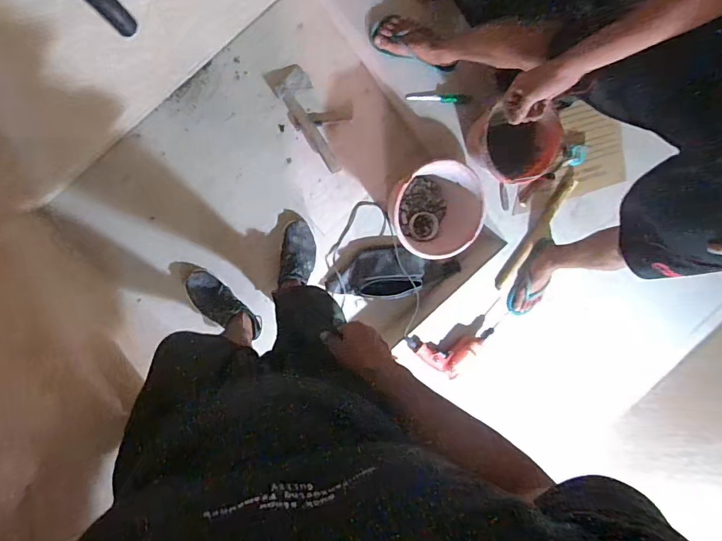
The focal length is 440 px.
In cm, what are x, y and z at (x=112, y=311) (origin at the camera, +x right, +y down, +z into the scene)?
(-70.9, 11.7, 118.8)

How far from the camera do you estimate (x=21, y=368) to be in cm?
104.8

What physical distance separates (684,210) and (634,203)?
110 mm

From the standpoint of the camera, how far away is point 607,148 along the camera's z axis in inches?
55.06

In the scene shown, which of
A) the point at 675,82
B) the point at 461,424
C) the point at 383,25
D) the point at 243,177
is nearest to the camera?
the point at 461,424

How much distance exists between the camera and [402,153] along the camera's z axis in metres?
1.38

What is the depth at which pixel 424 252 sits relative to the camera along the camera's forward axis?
142.2cm

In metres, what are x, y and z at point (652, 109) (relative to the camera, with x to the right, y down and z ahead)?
(0.553, -0.307, 0.888)

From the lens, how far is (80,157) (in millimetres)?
1059

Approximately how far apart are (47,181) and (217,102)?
1.635ft

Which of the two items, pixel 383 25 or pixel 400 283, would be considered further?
pixel 400 283

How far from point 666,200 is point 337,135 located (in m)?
0.86

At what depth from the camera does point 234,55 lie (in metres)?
1.22

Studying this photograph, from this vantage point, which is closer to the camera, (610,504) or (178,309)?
(610,504)

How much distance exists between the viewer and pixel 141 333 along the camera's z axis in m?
1.23

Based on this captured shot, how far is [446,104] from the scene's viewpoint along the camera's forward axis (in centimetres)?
128.2

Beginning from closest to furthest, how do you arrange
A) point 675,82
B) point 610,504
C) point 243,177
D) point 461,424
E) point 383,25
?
point 610,504 → point 461,424 → point 675,82 → point 383,25 → point 243,177

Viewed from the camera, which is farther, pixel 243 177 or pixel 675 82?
pixel 243 177

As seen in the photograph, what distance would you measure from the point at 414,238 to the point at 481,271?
23.8cm

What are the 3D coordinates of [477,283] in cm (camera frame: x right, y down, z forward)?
(37.2, 4.1, 145.0)

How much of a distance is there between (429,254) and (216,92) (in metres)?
0.81

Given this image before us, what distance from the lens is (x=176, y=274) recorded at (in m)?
1.25

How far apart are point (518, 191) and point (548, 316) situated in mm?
430
